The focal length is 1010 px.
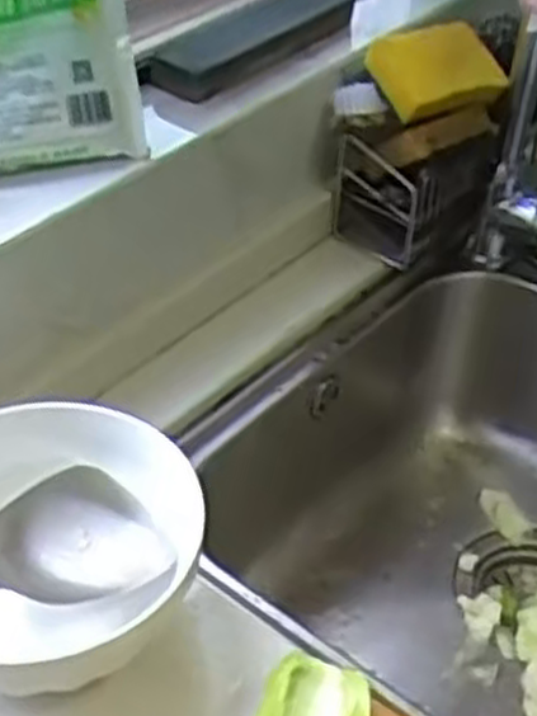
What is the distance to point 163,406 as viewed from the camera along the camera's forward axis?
749 mm

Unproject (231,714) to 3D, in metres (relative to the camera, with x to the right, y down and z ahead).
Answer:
(-0.020, 0.194, 0.543)

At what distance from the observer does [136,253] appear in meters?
0.709

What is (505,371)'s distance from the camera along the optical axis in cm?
92.2

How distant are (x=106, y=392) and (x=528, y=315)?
0.375 m

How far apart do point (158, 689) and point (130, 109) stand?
36.5 centimetres

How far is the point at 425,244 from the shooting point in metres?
0.864

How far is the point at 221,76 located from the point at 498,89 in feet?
0.709

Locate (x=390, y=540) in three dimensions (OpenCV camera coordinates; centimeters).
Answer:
(10.7, 16.0, 88.2)

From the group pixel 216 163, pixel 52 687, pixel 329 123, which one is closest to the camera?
pixel 52 687

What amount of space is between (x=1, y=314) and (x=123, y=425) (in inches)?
4.61

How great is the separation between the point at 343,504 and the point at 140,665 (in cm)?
37.6

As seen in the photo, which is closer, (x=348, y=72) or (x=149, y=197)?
(x=149, y=197)

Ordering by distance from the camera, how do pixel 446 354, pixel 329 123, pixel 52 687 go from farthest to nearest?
pixel 446 354, pixel 329 123, pixel 52 687

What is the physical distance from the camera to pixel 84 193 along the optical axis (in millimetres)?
656

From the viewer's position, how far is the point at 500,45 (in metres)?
0.838

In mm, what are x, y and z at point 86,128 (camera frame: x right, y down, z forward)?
(-116, -147, 656)

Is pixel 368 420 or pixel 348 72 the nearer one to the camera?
pixel 348 72

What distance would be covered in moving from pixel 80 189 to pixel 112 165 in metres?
0.032

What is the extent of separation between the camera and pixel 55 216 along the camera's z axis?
0.641 metres

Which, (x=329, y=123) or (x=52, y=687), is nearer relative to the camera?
(x=52, y=687)

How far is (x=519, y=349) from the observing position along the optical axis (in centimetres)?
90.3

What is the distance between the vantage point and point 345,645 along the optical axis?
80.2 cm
